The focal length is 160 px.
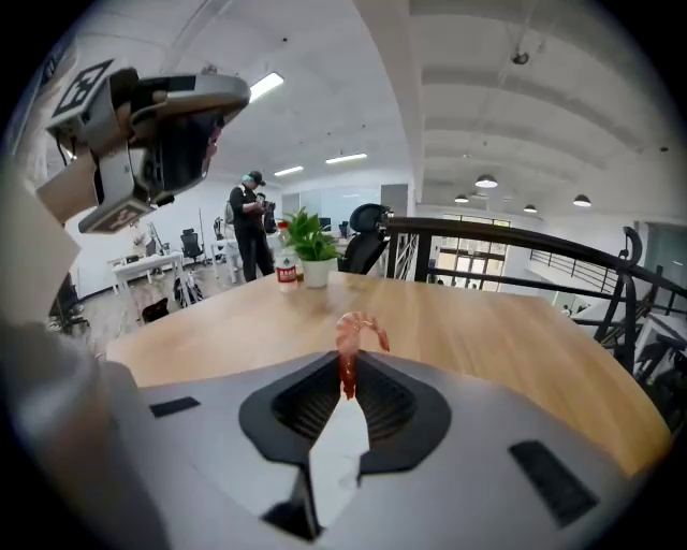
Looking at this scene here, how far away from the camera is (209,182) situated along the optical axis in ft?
13.603

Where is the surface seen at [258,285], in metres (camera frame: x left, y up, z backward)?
(0.360, -0.046, -0.612)

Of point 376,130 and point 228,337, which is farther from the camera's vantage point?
point 376,130

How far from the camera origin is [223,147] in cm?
367.5

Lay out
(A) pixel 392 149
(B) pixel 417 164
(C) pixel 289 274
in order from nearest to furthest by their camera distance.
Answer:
(C) pixel 289 274 < (B) pixel 417 164 < (A) pixel 392 149

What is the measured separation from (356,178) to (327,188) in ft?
3.838

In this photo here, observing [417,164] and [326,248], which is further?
[417,164]

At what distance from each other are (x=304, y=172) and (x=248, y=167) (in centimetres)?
231.2

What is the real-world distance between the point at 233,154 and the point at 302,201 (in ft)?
10.318

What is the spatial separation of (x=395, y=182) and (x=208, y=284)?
19.036ft

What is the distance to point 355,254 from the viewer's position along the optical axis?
2.781 ft

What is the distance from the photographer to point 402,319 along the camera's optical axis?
0.400m

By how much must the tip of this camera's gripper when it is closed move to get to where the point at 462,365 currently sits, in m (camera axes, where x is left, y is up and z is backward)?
(-0.218, -0.116, -0.131)

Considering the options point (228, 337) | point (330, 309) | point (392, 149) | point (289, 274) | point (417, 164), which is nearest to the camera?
point (228, 337)

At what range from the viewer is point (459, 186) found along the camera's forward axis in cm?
557.6

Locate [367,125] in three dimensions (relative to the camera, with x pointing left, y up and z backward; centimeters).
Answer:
(-53.5, 381.0, -328.8)

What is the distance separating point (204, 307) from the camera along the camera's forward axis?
408 mm

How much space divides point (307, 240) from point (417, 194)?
5.670 m

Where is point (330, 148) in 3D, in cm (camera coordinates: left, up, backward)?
(56.2, 421.9, -467.9)

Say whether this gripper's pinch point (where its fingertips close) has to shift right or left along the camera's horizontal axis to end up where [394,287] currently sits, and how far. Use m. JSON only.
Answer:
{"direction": "right", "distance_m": 0.193}

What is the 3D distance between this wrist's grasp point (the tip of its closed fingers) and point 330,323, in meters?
0.289

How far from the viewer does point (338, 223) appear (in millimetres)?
5837

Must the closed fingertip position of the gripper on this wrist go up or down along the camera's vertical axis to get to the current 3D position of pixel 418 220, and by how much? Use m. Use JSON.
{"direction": "up", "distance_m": 0.302}

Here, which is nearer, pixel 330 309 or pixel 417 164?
pixel 330 309

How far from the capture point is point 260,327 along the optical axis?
357 millimetres

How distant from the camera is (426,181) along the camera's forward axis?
20.444ft

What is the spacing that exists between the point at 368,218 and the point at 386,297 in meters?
0.525
